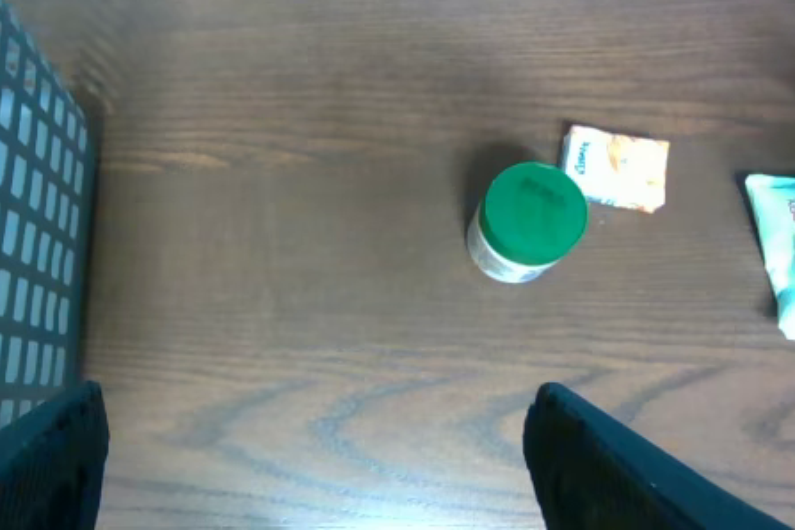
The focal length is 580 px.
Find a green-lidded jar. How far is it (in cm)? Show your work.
Position in the image: (530, 217)
Edges: (490, 188), (560, 259)
Size in pixels = √((560 - 490)² + (259 - 188)²) = 100 px
Real size ≈ 6.2 cm
Depth = focal length · real size / size in pixels = 580 · 6.2 / 100 = 36.0 cm
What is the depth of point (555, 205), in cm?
37.2
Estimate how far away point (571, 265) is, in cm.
44.3
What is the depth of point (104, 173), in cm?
50.8
